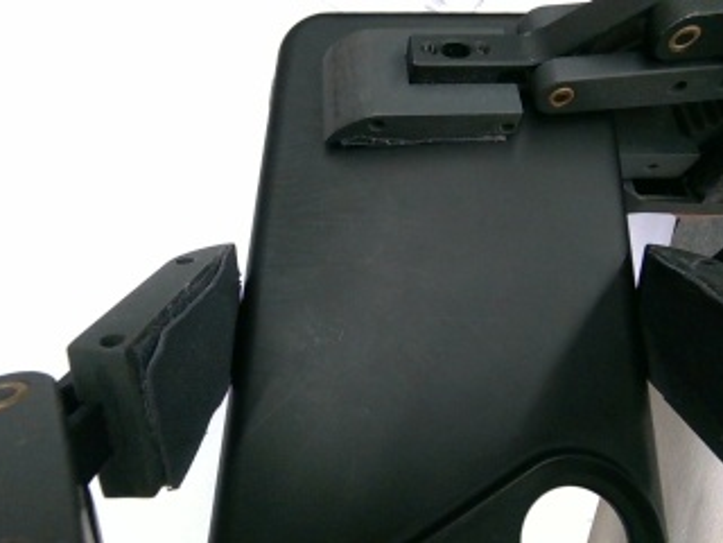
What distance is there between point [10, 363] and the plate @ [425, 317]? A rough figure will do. 17 centimetres
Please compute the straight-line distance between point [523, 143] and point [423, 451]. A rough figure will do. 6 centimetres
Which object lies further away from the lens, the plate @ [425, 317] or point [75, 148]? point [75, 148]
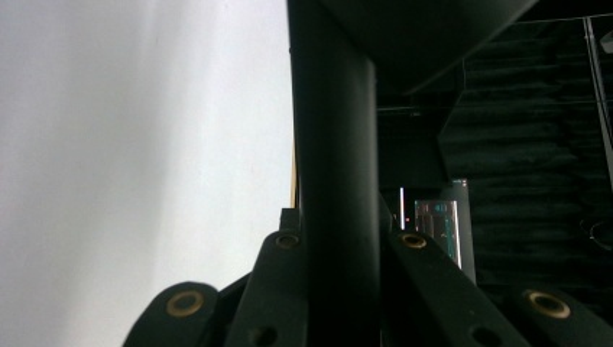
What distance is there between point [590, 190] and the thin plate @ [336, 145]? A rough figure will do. 247 centimetres
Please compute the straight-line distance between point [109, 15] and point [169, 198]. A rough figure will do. 11 centimetres
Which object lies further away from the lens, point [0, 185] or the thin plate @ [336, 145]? point [0, 185]
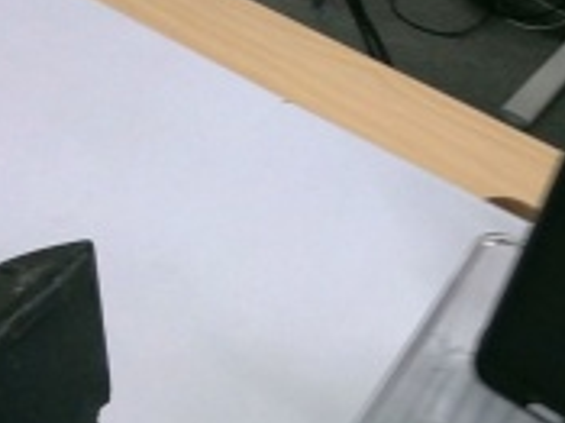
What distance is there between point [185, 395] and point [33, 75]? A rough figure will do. 23 centimetres
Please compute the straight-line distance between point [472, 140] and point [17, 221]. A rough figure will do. 26 centimetres
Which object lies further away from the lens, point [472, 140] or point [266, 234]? point [472, 140]
